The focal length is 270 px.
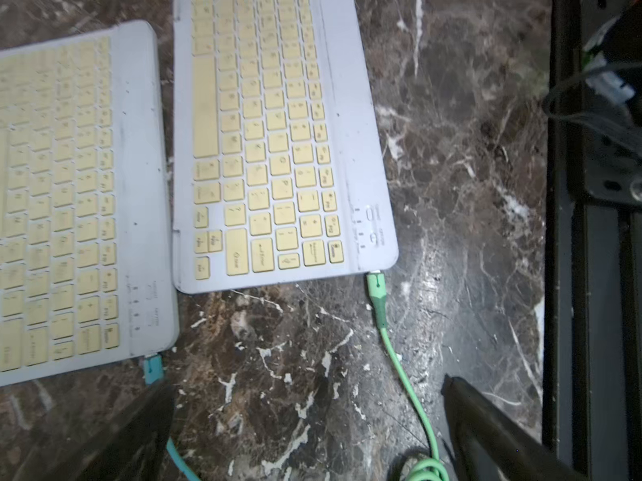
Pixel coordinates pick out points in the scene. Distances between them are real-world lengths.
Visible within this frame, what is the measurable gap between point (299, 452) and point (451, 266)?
0.470 feet

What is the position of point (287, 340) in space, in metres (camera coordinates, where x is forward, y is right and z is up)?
(0.171, -0.022, -0.059)

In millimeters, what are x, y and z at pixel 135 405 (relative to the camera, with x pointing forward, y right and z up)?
(70, -50, -42)

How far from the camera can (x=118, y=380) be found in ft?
0.538

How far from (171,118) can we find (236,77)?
5.8 centimetres

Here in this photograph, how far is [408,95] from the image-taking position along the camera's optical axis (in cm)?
21.0

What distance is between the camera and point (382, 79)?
213 mm

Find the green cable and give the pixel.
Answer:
(402, 366)

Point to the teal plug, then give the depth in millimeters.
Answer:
(152,368), 160 millimeters

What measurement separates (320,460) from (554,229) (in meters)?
0.205

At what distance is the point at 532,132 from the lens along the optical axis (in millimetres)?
205

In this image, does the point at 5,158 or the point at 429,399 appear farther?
the point at 5,158

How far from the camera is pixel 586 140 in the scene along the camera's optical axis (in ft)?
0.626

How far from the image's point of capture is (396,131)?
204 millimetres

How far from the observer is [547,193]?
19.6cm

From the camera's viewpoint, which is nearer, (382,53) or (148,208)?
(148,208)

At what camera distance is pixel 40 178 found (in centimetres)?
18.6

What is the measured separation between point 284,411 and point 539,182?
0.224 m
